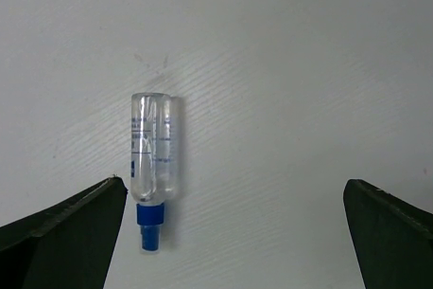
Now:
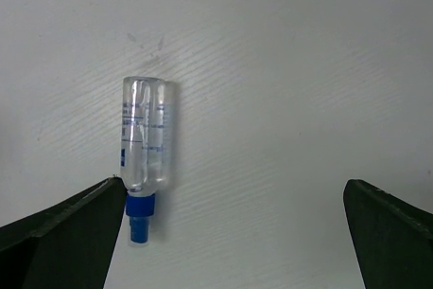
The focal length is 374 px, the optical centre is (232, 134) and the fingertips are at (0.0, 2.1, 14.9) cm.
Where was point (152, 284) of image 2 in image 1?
out of view
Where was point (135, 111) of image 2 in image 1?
[143, 125]
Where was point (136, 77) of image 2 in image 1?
[143, 93]
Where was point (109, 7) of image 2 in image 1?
[117, 30]
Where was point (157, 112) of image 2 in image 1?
[164, 125]
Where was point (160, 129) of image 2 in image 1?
[167, 141]
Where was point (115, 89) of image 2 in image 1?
[125, 106]
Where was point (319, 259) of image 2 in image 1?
[324, 261]
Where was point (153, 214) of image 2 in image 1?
[163, 223]
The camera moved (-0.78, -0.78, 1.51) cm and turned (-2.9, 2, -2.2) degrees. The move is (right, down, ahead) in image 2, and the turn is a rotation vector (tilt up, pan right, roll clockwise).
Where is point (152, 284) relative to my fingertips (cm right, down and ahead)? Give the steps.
Match in image 1: out of view, so can't triangulate
Depth: about 30.8 cm
Right of the camera = (x - centre x) * depth / focal length = (152 - 232) * 30.8 / 374 = -6.6 cm
Down from the camera = (y - centre y) * depth / focal length = (284 - 134) * 30.8 / 374 = 12.4 cm
From the fingertips = (right, down, depth) - fingertips = (-6.6, 12.4, 30.8) - (0.0, 2.1, 14.9) = (-6.6, 10.3, 15.9) cm
Is that point where the fingertips would close? no
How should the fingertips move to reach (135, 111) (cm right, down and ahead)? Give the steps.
Match in image 1: (143, 125)
Lens distortion: small
With the camera's turn undone = (143, 125) rotated by (2.9, -2, 2.2) degrees = (130, 102)
Disparity in y = 102 - 111 = -9 px, too small to triangulate
Depth: about 27.8 cm
Right of the camera = (x - centre x) * depth / focal length = (135 - 232) * 27.8 / 374 = -7.2 cm
Down from the camera = (y - centre y) * depth / focal length = (111 - 134) * 27.8 / 374 = -1.7 cm
From the fingertips = (right, down, depth) - fingertips = (-7.2, -1.7, 27.8) - (0.0, 2.1, 14.9) = (-7.2, -3.8, 12.9) cm
Is that point where the fingertips would close? no
